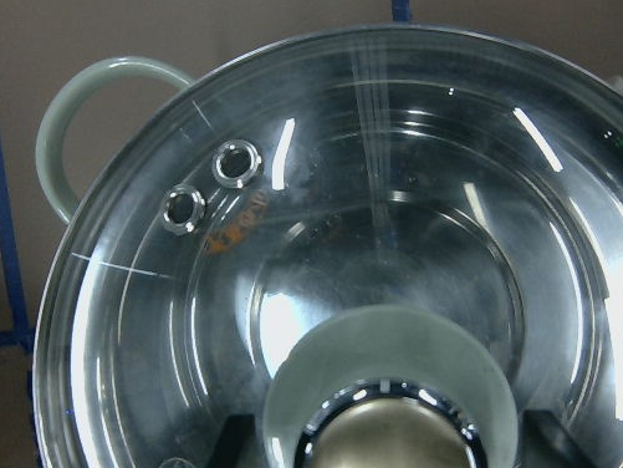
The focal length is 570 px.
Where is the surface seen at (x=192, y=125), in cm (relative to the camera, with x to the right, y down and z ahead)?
(-4.1, -3.8, 20.0)

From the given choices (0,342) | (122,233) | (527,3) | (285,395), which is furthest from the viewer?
(0,342)

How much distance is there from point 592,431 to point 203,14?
0.282m

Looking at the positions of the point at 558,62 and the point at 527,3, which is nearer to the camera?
the point at 558,62

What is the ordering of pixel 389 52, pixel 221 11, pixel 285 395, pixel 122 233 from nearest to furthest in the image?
pixel 285 395 → pixel 389 52 → pixel 122 233 → pixel 221 11

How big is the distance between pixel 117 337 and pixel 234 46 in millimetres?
180

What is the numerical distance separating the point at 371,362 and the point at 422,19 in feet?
0.744

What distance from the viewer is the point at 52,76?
1.099 feet

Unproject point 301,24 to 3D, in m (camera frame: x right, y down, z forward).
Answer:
(-0.005, -0.115, 0.315)

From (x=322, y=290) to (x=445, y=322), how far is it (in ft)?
0.403

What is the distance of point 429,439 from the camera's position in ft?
0.414

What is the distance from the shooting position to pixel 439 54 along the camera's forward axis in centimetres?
18.0

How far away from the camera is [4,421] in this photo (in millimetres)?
353

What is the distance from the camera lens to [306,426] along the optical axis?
13.7 centimetres

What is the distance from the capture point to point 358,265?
26.5 centimetres

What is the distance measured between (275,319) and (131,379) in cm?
7.4

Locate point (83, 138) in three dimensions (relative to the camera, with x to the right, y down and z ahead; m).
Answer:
(-0.129, -0.054, 0.335)

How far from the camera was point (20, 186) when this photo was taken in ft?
1.122

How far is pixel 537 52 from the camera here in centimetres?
17.3

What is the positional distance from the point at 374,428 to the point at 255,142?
0.121 m

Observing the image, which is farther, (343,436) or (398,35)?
(398,35)

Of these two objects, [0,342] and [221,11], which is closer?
[221,11]

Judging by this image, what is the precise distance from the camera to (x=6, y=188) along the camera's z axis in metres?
0.343
